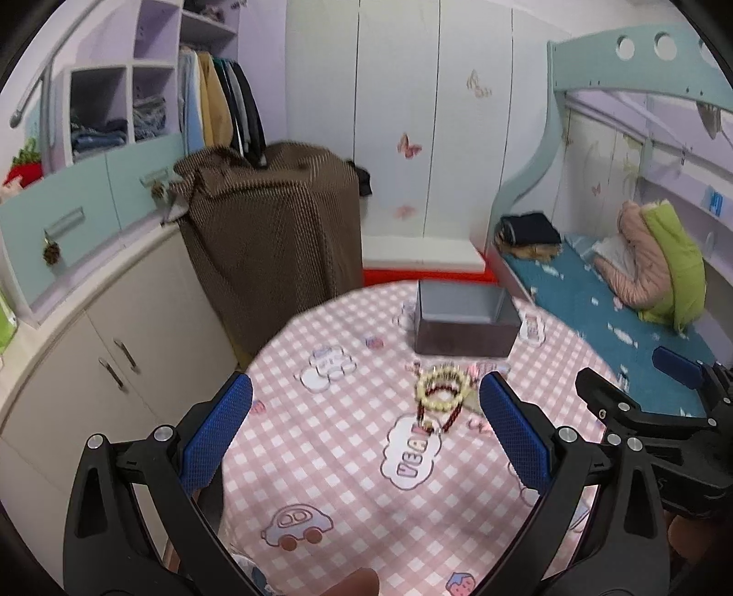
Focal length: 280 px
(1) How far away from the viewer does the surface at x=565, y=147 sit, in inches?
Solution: Around 44.8 inches.
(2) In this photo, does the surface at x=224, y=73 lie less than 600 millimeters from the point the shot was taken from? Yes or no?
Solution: No.
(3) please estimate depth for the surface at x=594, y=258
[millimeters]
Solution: Around 1158 millimeters.
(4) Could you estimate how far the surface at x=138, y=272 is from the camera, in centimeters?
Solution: Around 56.0 centimeters.
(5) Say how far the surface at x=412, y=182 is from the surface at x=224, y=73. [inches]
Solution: Around 42.6 inches.
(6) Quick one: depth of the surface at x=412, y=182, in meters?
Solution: Around 1.377 meters.
